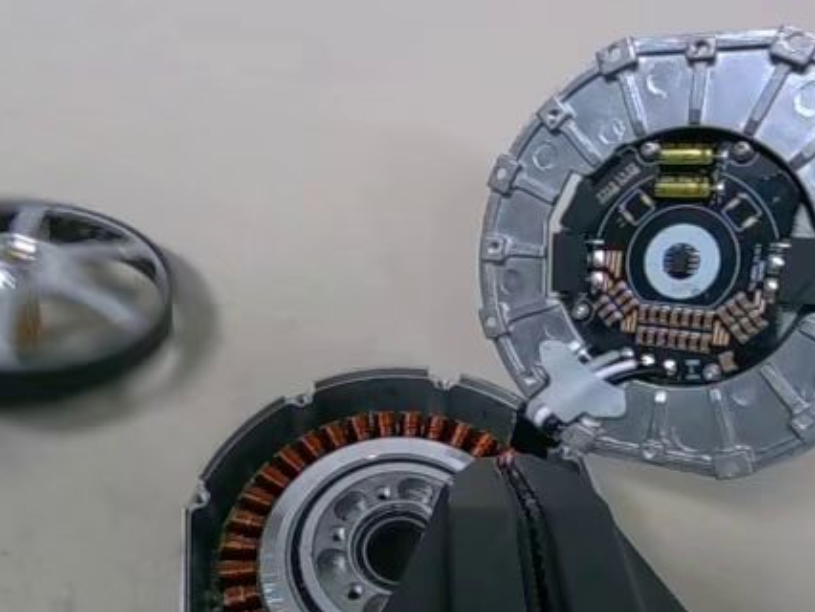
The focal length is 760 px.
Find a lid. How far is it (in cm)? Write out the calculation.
Pixel: (712, 243)
Edge pixels: (710, 35), (710, 473)
Apparent size = 473 - 35 = 438 px
True size ≈ 8.7 cm
Distance = focal length * true size / apparent size = 760 * 8.7 / 438 = 15.1 cm
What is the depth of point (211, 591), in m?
0.153
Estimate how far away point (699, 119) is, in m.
0.151
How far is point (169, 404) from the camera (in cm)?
20.6
